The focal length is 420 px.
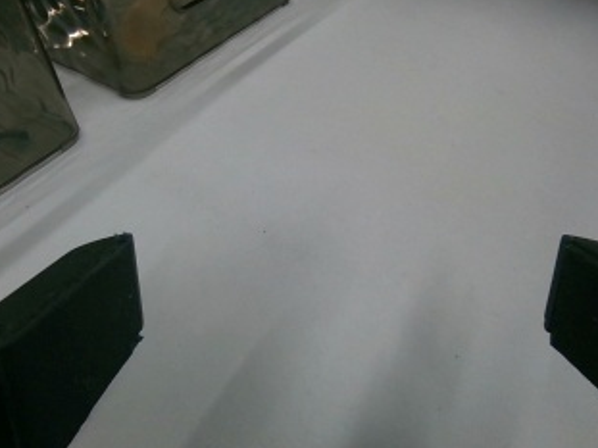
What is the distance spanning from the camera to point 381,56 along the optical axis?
0.25m

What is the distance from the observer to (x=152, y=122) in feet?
0.66

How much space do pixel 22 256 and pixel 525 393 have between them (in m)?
0.18

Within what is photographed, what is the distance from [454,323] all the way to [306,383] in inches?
2.20

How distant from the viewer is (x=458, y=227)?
0.561 feet

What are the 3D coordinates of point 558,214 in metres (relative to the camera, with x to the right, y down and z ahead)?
(0.113, -0.004, 0.179)

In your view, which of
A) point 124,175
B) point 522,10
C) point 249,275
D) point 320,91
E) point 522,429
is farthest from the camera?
point 522,10

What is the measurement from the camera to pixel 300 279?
15.2 cm

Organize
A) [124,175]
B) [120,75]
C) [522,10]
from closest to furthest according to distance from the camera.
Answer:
1. [124,175]
2. [120,75]
3. [522,10]

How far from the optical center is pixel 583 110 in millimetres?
229

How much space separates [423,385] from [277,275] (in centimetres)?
6.1

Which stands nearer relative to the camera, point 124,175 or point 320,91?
point 124,175

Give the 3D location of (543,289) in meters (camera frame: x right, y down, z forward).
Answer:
(0.092, 0.025, 0.155)

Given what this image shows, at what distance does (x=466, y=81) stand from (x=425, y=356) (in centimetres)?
17.4

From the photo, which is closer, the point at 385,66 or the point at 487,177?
the point at 487,177

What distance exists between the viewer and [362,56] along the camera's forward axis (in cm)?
25.0

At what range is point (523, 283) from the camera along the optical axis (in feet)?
0.51

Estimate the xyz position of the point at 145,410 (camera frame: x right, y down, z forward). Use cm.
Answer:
(-4.4, 5.4, 12.1)

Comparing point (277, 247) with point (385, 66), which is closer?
point (277, 247)

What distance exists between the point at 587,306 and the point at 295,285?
0.09 m

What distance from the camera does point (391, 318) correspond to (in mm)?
144

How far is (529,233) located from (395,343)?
3.16 inches

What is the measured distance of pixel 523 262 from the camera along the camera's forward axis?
162mm
